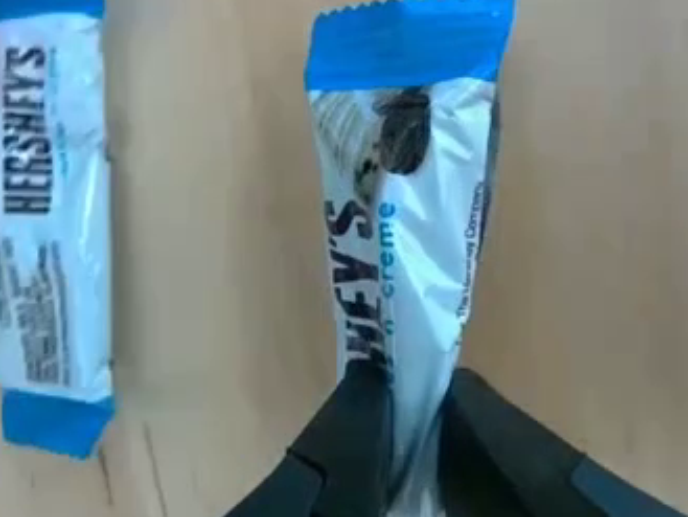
Q1. Tell me if the point at x=496, y=199 is nearer to the camera than 300 millimetres. Answer yes or no.
A1. Yes

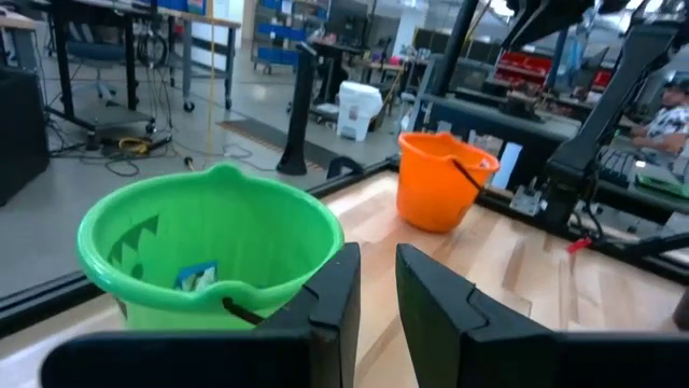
Q2. Tell me if the point at x=60, y=335 is nearer to the camera than 400 millimetres. Answer yes or no.
A2. Yes

